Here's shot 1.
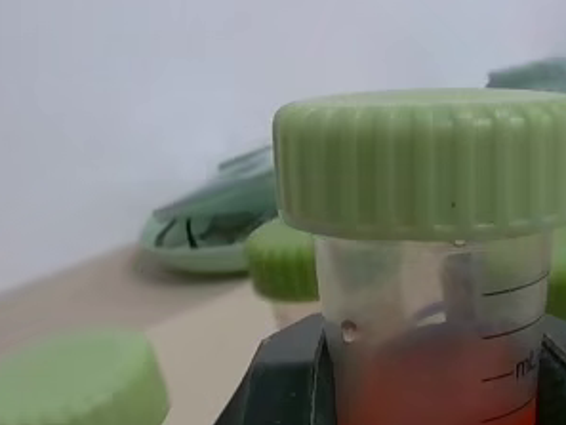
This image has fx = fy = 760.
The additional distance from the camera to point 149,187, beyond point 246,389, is 60.1 centimetres.
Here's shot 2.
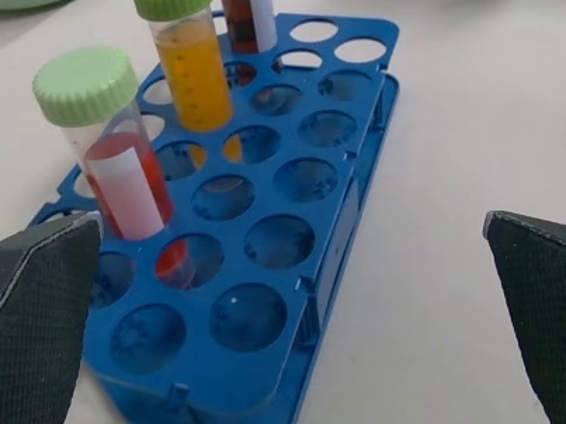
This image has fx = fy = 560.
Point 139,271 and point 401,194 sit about 13.8 centimetres from each other.
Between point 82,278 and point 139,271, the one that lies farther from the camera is point 139,271.
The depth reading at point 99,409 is 22.0 centimetres.
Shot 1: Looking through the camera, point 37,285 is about 62.4 centimetres away.
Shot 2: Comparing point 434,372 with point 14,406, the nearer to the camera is point 14,406.
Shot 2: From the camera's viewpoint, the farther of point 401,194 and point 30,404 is point 401,194.
